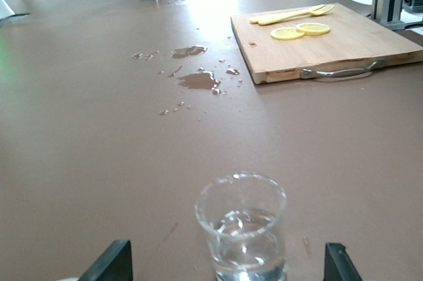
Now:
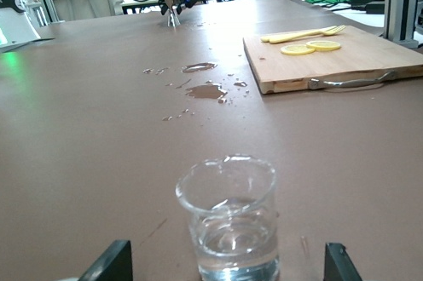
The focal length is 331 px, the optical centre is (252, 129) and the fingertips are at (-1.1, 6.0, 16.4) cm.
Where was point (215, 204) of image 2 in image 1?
[226, 214]
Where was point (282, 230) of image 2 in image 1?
[286, 231]
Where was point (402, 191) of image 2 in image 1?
[392, 189]
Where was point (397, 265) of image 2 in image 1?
[392, 263]
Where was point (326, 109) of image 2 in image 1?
[318, 101]
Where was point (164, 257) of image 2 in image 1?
[180, 261]
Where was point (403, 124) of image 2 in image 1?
[392, 118]
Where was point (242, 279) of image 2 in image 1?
out of view
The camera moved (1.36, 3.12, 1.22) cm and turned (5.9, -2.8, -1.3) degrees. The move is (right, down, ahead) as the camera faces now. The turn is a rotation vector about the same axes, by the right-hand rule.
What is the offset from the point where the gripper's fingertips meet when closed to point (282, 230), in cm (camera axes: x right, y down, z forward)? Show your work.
In image 1: (286, 231)
Lens distortion: small
Without the rotation = (286, 231) rotated by (-5.9, 2.8, 1.3) degrees = (301, 271)
Disparity in y = 271 - 230 = 41 px
Pixels from centre = 271 - 129 = 142 px
Depth = (focal length * move down - pixels from centre * move ahead) / disparity = (331 * 3.12 - 142 * 1.22) / 41 = (1032.72 - 173.24) / 41 = 859.48 / 41 = 21.0 cm
Right of the camera = (x - centre x) * depth / focal length = (282 - 252) * 21.0 / 331 = 1.9 cm
Down from the camera = (y - centre y) * depth / focal length = (230 - 129) * 21.0 / 331 = 6.4 cm
From the fingertips = (right, down, depth) - fingertips = (1.9, 6.4, 21.0) - (-1.1, 6.0, 16.4) = (3.0, 0.4, 4.6) cm
Between the fingers? no
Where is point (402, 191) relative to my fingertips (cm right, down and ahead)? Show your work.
In image 1: (392, 189)
Lens distortion: small
Without the rotation = (392, 189) rotated by (-5.9, 2.8, 1.3) degrees = (413, 230)
Disparity in y = 230 - 191 = 39 px
Pixels from centre = 230 - 129 = 101 px
Depth = (focal length * move down - pixels from centre * move ahead) / disparity = (331 * 3.12 - 101 * 1.22) / 39 = (1032.72 - 123.22) / 39 = 909.5 / 39 = 23.3 cm
Right of the camera = (x - centre x) * depth / focal length = (402 - 252) * 23.3 / 331 = 10.6 cm
Down from the camera = (y - centre y) * depth / focal length = (191 - 129) * 23.3 / 331 = 4.4 cm
From the fingertips = (right, down, depth) - fingertips = (10.6, 4.4, 23.3) - (-1.1, 6.0, 16.4) = (11.7, -1.6, 6.9) cm
Between the fingers? no
